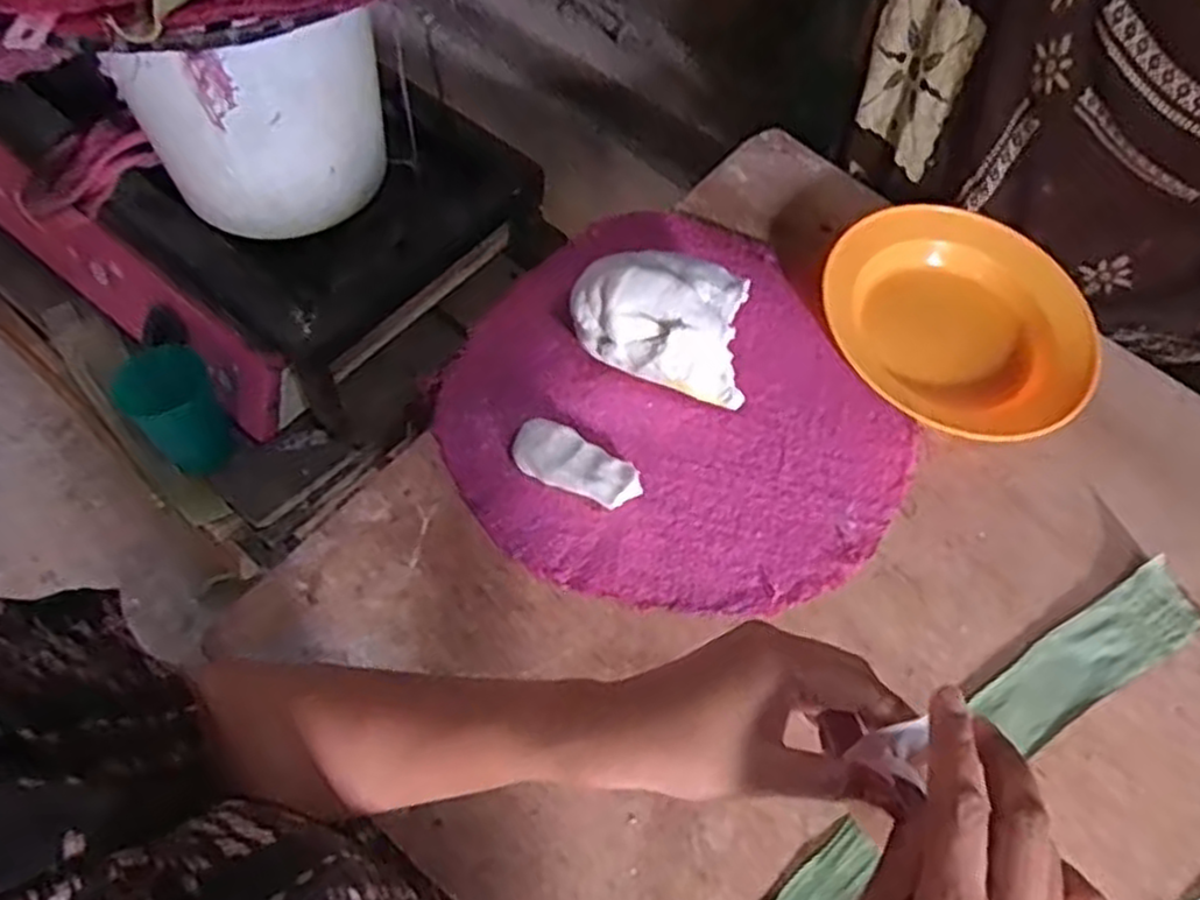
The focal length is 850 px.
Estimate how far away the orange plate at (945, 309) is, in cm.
68.3
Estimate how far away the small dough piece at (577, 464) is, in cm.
59.0
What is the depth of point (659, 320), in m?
0.58
